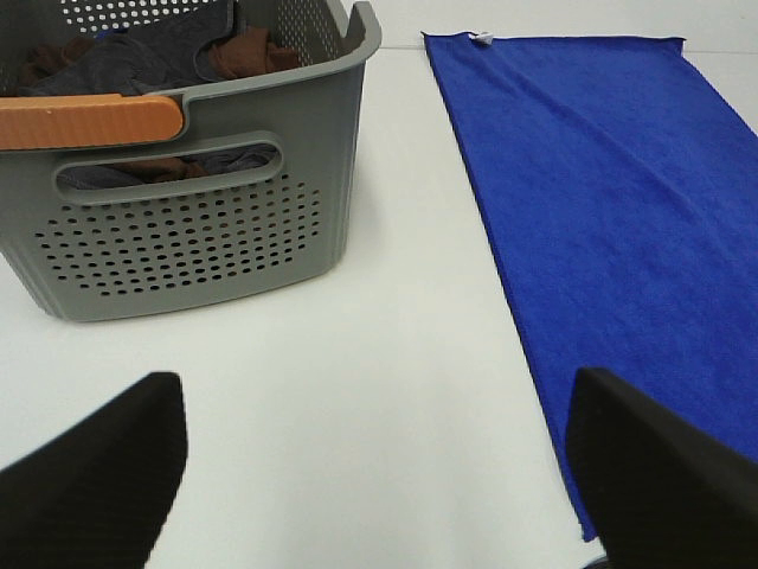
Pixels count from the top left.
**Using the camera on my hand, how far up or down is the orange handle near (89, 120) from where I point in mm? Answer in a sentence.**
Moving 35 mm up aligns it.

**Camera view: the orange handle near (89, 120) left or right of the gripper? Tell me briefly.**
left

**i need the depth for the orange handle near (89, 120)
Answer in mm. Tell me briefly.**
Maybe 279 mm.

